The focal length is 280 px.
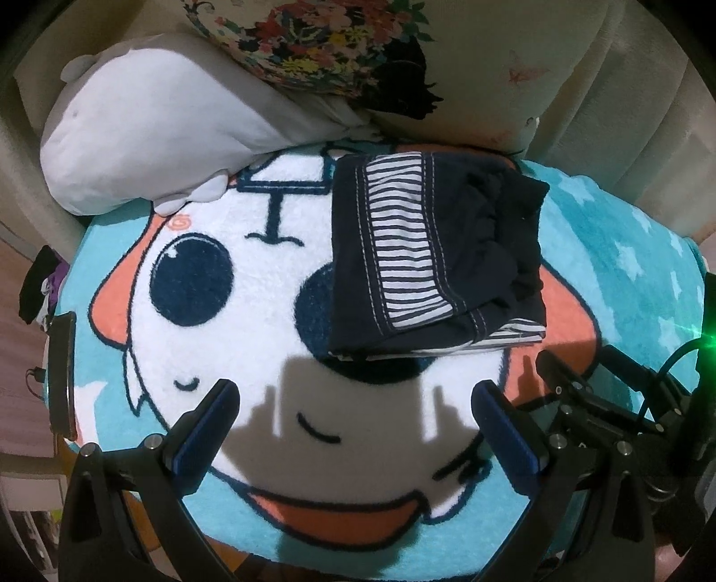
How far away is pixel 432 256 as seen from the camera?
15.9cm

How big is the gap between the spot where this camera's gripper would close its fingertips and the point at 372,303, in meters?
0.037

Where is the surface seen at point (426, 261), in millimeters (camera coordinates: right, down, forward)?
(41, -23, 156)

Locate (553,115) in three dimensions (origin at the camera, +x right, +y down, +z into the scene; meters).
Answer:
(0.215, -0.200, 0.189)

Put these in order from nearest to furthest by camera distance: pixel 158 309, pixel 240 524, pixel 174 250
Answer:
pixel 240 524 < pixel 158 309 < pixel 174 250

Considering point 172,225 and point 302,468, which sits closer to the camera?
point 302,468

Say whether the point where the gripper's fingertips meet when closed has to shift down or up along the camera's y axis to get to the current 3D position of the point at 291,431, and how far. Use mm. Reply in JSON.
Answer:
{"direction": "down", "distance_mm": 53}

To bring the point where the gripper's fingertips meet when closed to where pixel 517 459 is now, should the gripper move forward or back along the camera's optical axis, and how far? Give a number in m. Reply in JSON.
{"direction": "back", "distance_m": 0.066}

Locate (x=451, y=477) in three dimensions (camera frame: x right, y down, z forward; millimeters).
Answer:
(64, 119, 148)

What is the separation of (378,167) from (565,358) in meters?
0.205

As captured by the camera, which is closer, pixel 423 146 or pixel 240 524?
pixel 240 524

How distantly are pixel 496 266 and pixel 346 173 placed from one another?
115 millimetres

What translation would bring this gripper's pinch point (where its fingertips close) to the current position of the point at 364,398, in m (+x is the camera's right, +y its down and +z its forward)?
(0.006, 0.030, 0.042)

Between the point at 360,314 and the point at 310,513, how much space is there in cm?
14.2

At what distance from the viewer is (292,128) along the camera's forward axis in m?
0.225

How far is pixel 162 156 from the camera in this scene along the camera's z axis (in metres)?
0.180

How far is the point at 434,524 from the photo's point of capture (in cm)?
13.6

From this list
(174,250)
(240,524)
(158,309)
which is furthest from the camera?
(174,250)

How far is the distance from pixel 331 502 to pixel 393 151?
30.4cm

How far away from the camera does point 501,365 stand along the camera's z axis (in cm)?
17.6

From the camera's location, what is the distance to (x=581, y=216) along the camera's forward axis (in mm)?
214

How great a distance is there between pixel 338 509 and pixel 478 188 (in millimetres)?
231

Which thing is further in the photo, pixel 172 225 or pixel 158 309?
pixel 172 225

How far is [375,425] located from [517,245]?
14.9cm

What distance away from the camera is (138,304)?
0.673 ft

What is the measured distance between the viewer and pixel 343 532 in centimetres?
13.8

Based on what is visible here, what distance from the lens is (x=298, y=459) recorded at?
0.158 metres
